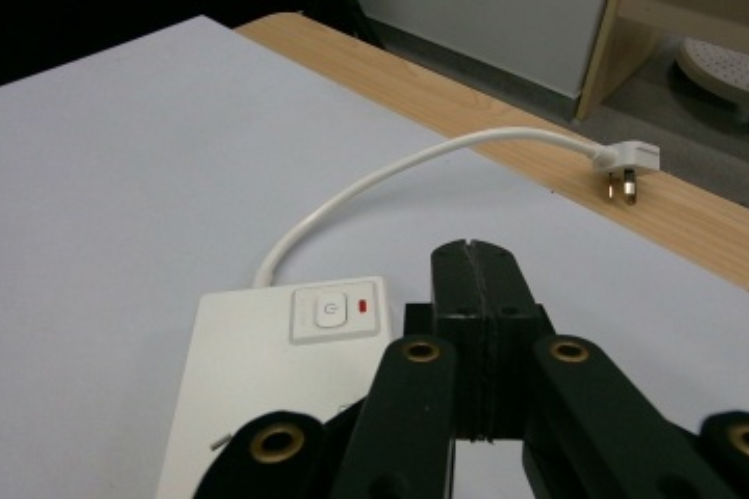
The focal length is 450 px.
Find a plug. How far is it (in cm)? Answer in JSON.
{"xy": [625, 161], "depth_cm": 29.1}
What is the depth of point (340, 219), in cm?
27.1
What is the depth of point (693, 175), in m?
1.250
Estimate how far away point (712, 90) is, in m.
1.425
